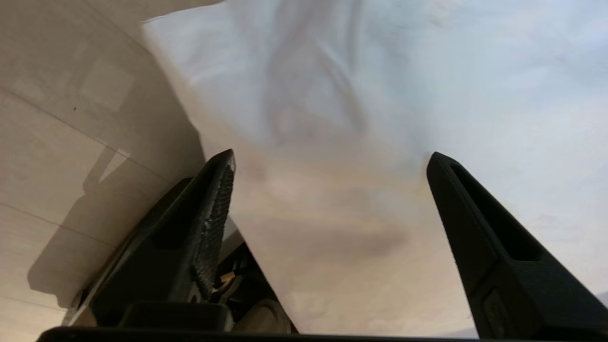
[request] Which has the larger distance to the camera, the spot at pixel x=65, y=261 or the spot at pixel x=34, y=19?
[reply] spot at pixel x=65, y=261
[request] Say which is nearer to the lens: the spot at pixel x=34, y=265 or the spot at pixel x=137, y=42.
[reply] spot at pixel x=137, y=42
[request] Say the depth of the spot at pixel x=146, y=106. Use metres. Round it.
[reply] 0.60
